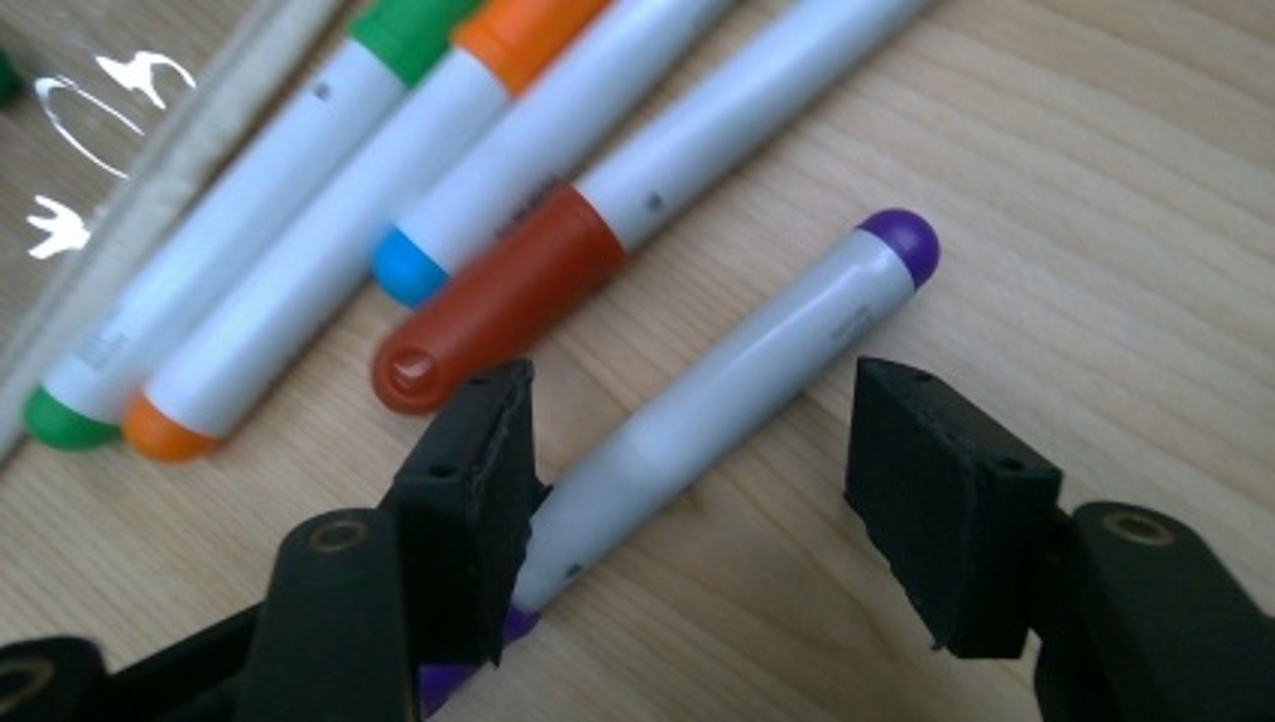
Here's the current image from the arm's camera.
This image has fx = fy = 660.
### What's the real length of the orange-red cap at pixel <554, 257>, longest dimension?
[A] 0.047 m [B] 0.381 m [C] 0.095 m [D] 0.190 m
[A] 0.047 m

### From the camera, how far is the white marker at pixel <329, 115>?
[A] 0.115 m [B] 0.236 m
[A] 0.115 m

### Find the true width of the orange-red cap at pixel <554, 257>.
0.016 m.

